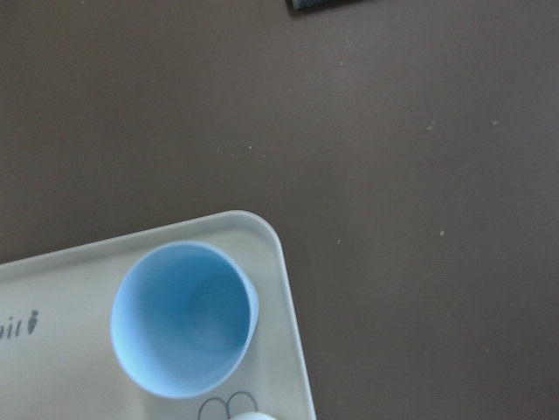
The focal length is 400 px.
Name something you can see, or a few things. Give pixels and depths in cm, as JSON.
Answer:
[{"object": "blue cup", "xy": [184, 319], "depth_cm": 28.0}]

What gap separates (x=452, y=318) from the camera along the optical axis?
0.272m

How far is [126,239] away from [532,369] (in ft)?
0.959

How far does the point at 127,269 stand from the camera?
299 millimetres

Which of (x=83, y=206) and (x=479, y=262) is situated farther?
(x=83, y=206)

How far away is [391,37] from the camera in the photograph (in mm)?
313

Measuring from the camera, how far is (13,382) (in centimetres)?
29.2

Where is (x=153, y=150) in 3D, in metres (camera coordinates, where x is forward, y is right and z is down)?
(0.316, -0.099, -0.045)

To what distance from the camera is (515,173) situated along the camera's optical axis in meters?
0.285

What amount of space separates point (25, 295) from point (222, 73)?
0.743ft

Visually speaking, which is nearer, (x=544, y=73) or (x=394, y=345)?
(x=394, y=345)

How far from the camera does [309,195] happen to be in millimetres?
297

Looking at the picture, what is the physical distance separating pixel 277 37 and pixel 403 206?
0.547ft

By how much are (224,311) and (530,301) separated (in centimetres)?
20.6

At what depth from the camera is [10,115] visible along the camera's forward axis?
1.096ft

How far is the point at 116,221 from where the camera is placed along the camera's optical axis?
0.308 meters

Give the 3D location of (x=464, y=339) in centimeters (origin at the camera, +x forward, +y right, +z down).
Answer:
(26.9, 12.2, 8.7)
